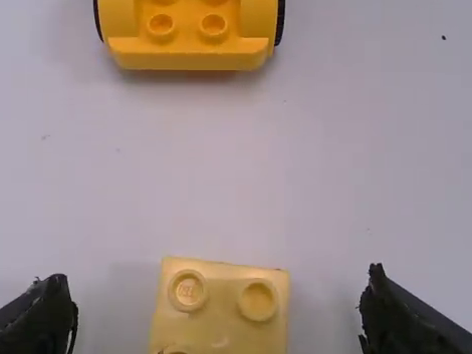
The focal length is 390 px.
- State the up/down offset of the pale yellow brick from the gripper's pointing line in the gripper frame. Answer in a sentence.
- Move 0.4 centimeters down.
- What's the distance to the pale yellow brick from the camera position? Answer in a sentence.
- The depth is 8.9 centimeters.
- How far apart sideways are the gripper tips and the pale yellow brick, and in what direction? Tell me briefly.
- 0.1 centimeters right.
